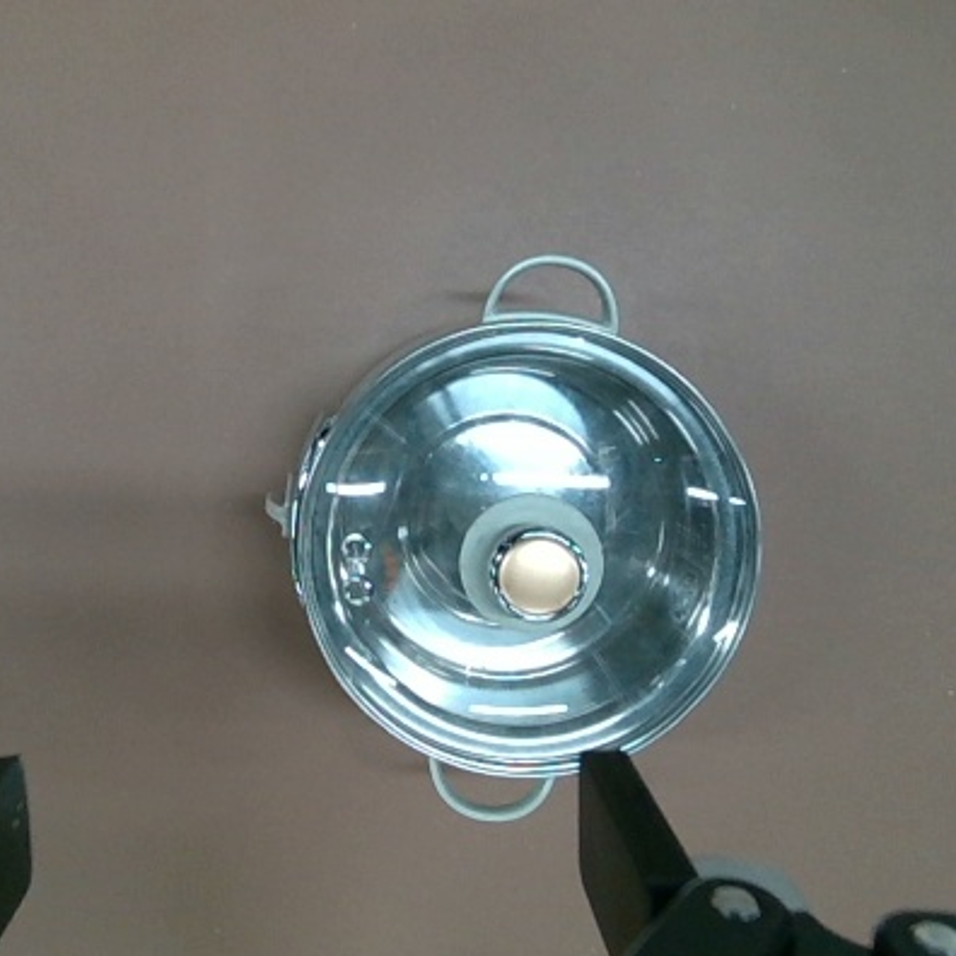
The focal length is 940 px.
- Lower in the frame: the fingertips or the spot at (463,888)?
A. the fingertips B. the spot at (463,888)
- B. the spot at (463,888)
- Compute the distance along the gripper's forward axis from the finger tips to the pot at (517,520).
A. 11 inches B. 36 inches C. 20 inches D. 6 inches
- A. 11 inches
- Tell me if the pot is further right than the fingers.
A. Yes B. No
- A. Yes
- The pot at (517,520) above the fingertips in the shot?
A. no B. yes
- B. yes
